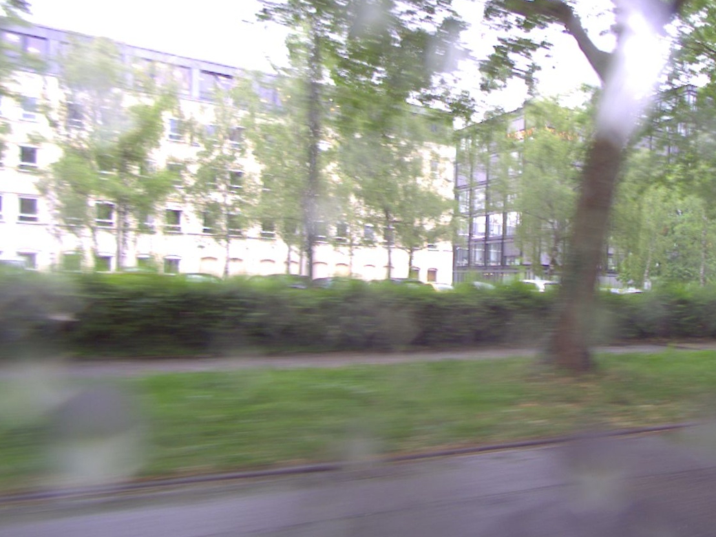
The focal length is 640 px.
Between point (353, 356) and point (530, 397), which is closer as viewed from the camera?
point (530, 397)

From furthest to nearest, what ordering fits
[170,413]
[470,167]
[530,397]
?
[470,167] > [530,397] > [170,413]

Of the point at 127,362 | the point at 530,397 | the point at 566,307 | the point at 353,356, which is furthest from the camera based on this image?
the point at 353,356

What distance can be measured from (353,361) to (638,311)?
11.0 metres

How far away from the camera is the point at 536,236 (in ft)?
121

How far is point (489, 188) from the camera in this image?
114ft

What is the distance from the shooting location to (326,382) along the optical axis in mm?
9381

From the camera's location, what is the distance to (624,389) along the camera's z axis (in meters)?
9.31

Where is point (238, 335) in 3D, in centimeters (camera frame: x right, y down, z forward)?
(-239, 132, 1350)

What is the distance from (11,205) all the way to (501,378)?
50.0 metres

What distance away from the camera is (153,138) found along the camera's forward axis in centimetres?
2901

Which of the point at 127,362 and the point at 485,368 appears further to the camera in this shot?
the point at 127,362

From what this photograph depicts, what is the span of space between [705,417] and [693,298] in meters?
12.2

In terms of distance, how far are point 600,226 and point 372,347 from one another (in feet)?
20.1

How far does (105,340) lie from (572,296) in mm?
8537

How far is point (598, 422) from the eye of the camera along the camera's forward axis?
758 centimetres

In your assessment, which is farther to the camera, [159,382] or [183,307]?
[183,307]

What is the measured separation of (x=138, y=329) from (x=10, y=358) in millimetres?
2112

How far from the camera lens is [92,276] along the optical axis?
12.7 meters

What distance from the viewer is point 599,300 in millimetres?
17241

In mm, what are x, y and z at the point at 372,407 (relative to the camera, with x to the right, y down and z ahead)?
(201, 1738, 8287)

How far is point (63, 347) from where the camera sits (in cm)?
1226

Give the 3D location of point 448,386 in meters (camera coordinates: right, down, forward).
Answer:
(1.32, 1.65, 9.20)
